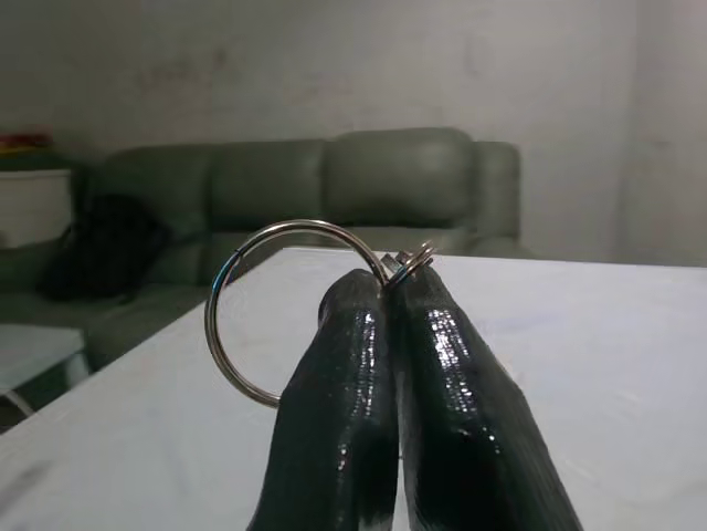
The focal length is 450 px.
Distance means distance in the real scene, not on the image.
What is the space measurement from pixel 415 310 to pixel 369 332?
0.035ft

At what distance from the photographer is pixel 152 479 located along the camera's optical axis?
0.986 ft

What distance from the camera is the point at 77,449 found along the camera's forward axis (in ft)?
1.093

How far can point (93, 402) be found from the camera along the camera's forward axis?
0.391 meters

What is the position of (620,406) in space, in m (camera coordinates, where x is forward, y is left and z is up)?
(0.355, -0.214, -0.116)

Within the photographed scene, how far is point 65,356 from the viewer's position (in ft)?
3.550

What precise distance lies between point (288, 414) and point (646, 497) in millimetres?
305

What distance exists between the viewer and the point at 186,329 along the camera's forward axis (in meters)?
0.524

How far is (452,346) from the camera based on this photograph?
67mm

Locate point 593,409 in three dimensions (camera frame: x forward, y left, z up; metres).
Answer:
(0.354, -0.192, -0.118)

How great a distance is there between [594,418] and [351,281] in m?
0.337

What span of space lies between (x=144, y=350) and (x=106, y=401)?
0.299 feet

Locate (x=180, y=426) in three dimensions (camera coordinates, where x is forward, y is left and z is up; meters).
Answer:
(0.353, 0.134, -0.130)

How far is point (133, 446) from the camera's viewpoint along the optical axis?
0.333 metres

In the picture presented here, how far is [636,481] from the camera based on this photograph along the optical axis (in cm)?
28.2

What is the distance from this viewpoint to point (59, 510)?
0.921 ft
